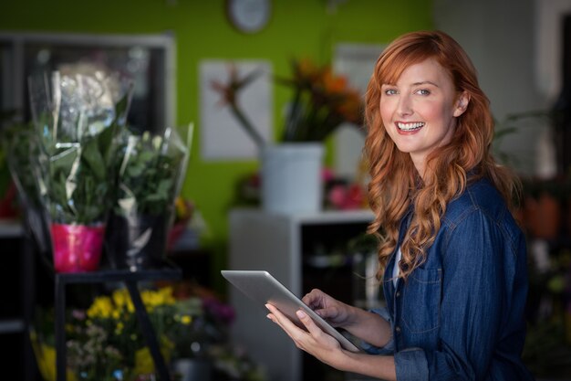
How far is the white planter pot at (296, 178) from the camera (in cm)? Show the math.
Opposite edges: (292, 142), (292, 214)
Physical span ≈ 32.7 cm
Span in pixels = 214 - 142 = 72 px
Focal length ≈ 910 px
Depth = focal length × physical span / span in pixels = 910 × 32.7 / 72 = 413.3 cm
